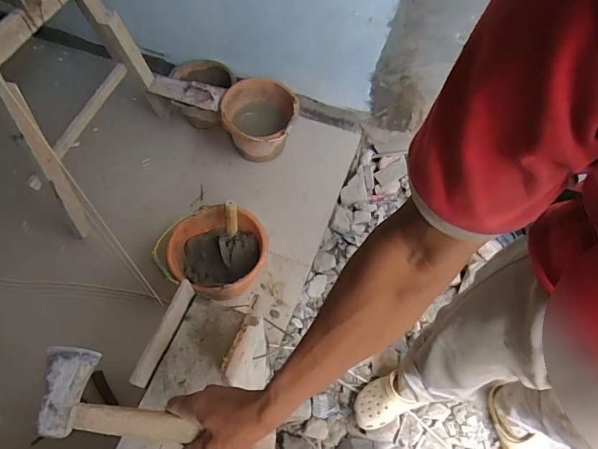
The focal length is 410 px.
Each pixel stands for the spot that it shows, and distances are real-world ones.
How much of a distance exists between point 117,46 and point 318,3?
0.756 m

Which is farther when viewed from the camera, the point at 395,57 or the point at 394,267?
the point at 395,57

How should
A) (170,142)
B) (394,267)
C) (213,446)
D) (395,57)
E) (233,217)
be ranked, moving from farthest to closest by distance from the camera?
(170,142)
(395,57)
(233,217)
(213,446)
(394,267)

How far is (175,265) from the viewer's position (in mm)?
1256

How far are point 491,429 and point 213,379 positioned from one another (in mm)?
961

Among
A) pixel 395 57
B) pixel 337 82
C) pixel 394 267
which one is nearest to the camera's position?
pixel 394 267

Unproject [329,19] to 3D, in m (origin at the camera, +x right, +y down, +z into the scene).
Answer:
(0.093, -0.621, 1.257)

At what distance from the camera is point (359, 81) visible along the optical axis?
60.20 inches

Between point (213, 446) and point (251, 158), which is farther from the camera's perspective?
point (251, 158)

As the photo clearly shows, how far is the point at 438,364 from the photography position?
2.566 feet

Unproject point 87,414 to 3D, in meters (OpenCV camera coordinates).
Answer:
(-0.240, 0.214, 0.459)

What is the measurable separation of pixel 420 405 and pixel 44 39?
2.279 meters

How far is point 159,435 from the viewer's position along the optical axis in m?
0.469

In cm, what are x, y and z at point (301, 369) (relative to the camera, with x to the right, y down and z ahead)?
(0.2, 14.7, 42.2)

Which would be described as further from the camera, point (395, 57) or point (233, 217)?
point (395, 57)

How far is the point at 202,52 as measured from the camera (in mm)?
1943

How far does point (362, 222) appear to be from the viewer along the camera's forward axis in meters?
1.598

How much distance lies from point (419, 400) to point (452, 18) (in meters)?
1.084

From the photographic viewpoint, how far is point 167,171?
160.7cm

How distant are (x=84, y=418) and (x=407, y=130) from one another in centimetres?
149.4

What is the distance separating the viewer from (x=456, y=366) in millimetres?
744

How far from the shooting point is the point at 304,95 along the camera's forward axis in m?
1.720

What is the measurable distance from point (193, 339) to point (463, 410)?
952 mm
